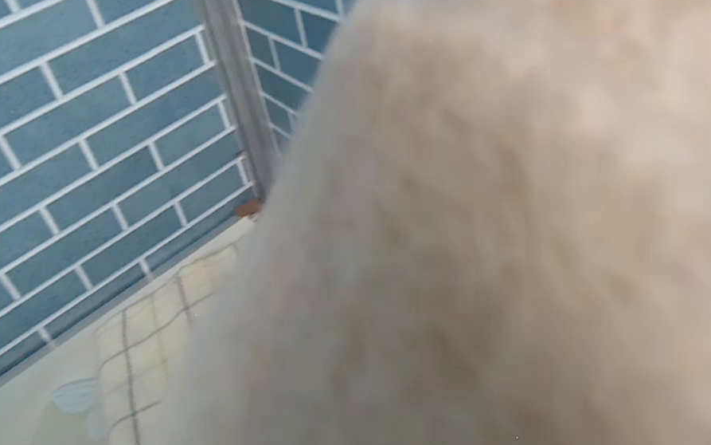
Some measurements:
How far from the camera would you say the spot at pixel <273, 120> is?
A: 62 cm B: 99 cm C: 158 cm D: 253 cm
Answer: A
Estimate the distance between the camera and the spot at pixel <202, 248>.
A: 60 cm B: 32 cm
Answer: A
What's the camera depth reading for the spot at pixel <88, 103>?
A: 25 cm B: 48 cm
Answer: B
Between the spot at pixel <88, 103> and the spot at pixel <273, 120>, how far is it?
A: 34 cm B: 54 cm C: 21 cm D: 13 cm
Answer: C
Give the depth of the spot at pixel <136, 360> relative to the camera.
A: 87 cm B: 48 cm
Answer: B
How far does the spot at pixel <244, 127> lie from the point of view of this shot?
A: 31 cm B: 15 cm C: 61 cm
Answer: C
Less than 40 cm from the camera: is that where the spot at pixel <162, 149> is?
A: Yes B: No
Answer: B
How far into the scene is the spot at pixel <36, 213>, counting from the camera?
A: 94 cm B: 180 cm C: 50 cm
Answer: C
